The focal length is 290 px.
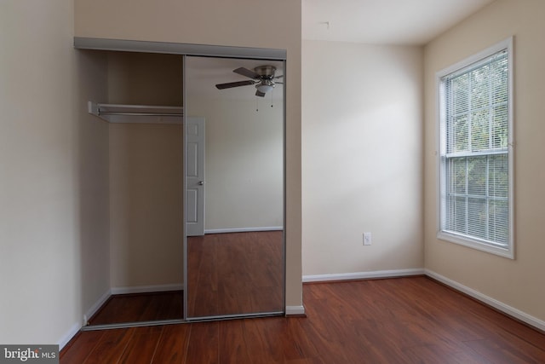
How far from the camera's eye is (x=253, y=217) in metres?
2.40

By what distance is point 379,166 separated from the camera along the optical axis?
126 inches

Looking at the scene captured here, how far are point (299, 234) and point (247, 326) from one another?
82cm

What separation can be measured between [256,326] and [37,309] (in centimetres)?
141

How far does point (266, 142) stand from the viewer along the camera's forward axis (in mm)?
2412

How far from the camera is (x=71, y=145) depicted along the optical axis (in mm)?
2014

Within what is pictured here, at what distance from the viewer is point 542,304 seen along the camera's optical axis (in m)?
2.12

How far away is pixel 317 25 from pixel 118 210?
263cm

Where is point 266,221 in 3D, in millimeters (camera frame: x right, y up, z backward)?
(-54, -328, -2389)

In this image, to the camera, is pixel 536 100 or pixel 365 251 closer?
pixel 536 100

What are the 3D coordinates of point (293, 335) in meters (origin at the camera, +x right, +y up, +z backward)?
(0.15, -1.12, -2.08)

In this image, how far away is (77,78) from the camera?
6.93 ft

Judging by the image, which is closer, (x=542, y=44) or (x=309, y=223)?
(x=542, y=44)

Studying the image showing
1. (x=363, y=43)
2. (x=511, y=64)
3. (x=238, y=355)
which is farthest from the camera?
(x=363, y=43)

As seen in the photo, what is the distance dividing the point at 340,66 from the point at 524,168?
1.91 metres

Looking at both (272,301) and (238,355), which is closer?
(238,355)

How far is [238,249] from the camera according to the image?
240cm

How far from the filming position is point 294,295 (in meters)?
2.38

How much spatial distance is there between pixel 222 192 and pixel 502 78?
256 centimetres

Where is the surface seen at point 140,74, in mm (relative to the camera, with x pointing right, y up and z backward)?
(-1272, 1037, -2756)

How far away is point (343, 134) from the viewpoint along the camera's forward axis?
3125mm

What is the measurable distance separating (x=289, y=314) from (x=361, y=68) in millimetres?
2624

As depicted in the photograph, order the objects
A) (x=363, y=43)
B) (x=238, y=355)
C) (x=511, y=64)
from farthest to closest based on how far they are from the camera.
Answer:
1. (x=363, y=43)
2. (x=511, y=64)
3. (x=238, y=355)
